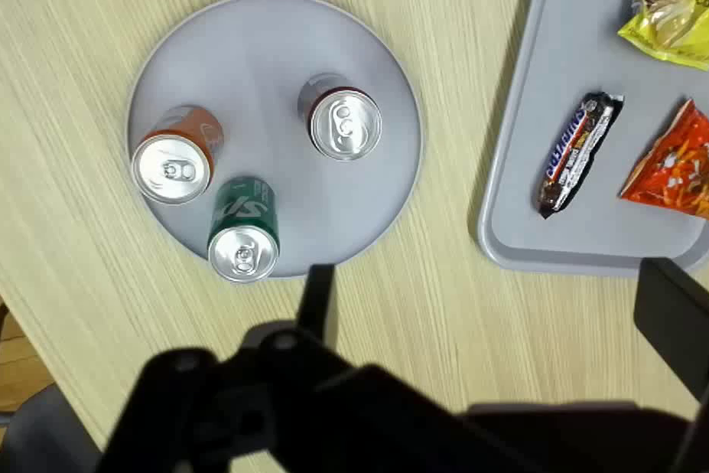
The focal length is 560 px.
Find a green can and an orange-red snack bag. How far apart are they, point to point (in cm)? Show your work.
Green can: pixel (245, 212), depth ≈ 44.8 cm
Orange-red snack bag: pixel (689, 169), depth ≈ 56.6 cm
Difference in the image plane ≈ 42.3 cm
Depth difference = 56.6 − 44.8 = 11.8 cm
Distance = √(difference in the image plane² + depth difference²) = √(42.3² + 11.8²) = 43.9 cm
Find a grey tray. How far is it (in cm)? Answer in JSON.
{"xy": [577, 240], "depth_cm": 62.4}
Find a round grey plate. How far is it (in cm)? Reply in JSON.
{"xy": [270, 51], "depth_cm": 48.6}
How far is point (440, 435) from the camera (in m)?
0.08
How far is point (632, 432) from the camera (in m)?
0.09
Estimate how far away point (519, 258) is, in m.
0.61
